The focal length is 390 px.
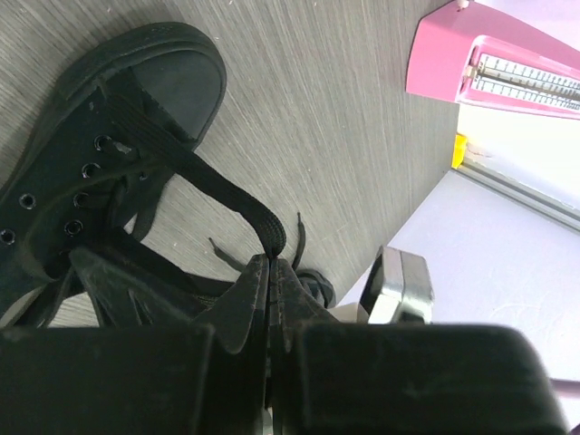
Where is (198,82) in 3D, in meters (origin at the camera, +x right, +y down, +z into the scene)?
(-0.053, -0.078, 0.223)

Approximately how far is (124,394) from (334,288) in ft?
2.356

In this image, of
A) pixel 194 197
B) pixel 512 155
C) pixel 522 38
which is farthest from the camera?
pixel 512 155

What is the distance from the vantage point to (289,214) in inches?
18.45

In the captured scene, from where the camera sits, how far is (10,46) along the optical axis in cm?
18.5

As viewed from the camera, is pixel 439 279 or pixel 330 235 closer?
pixel 330 235

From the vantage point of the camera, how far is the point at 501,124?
2.344ft

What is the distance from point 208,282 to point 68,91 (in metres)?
0.121

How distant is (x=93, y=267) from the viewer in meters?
0.190

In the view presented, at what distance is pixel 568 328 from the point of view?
0.694 meters

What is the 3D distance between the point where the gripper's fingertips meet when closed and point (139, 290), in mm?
77

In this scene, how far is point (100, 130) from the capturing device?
0.652 feet

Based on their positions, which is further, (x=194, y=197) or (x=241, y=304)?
(x=194, y=197)

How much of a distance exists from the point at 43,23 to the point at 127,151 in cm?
7.4

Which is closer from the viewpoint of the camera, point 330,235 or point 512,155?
point 330,235

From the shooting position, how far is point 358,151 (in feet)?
1.682

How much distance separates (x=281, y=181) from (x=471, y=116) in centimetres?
50.5

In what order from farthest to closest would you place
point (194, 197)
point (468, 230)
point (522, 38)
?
point (468, 230)
point (522, 38)
point (194, 197)

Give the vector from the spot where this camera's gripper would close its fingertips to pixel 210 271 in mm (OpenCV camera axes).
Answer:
(-75, 38, 262)

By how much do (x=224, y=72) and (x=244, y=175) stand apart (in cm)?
14.2

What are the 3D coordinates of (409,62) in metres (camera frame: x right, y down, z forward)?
(0.145, -0.189, 0.485)

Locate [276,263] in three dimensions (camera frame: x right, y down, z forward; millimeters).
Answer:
(-5, 16, 137)

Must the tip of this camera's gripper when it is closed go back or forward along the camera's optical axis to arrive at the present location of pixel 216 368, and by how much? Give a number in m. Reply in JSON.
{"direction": "back", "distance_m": 0.109}

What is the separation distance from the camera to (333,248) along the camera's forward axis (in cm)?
62.0

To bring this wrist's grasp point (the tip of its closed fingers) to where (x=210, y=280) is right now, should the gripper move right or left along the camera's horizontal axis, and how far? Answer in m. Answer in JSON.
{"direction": "left", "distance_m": 0.033}

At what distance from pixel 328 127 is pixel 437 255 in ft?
1.604

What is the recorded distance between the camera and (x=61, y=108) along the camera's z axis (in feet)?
0.633
